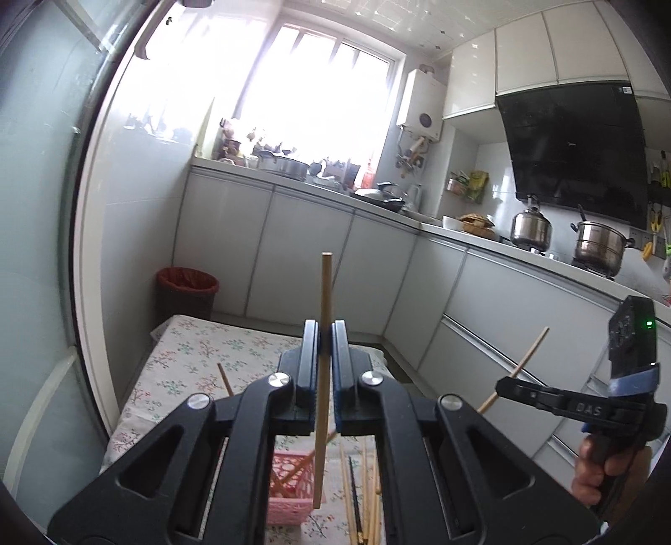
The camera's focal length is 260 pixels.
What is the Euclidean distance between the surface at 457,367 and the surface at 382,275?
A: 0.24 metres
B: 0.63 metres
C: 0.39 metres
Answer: B: 0.63 metres
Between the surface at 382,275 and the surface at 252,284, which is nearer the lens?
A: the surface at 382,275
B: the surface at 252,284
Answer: B: the surface at 252,284
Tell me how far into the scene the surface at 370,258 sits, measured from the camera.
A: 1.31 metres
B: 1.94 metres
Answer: A: 1.31 metres
